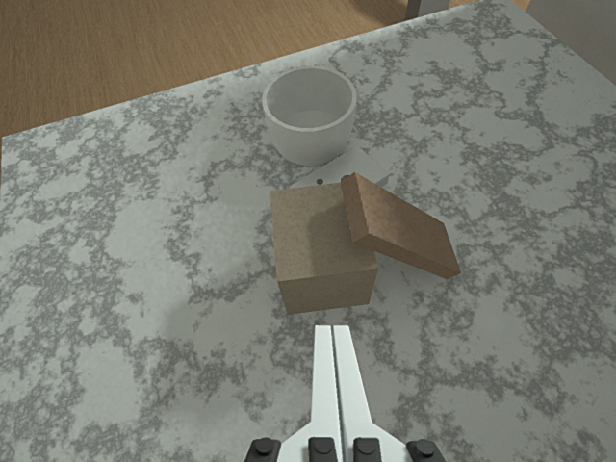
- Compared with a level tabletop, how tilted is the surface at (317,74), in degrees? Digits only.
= 89
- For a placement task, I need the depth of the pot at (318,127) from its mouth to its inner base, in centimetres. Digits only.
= 6
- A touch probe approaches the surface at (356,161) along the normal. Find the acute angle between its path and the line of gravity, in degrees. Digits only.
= 0
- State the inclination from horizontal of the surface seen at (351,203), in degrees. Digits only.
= 44
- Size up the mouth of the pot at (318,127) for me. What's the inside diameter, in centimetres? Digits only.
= 10
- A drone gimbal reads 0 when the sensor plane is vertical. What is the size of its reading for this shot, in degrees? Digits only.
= 60
